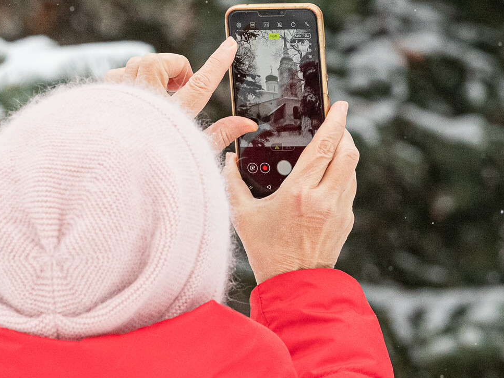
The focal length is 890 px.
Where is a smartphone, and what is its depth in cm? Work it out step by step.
Position in the image: (275, 87)
Opposite edges: (270, 193), (282, 5)
Apparent size = √((282 - 270)² + (193 - 5)²) = 188 px
True size ≈ 15.0 cm
Distance = focal length · true size / apparent size = 890 · 15.0 / 188 = 71.0 cm
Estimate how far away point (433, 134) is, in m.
0.912
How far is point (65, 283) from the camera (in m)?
0.438
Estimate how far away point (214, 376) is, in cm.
46.2
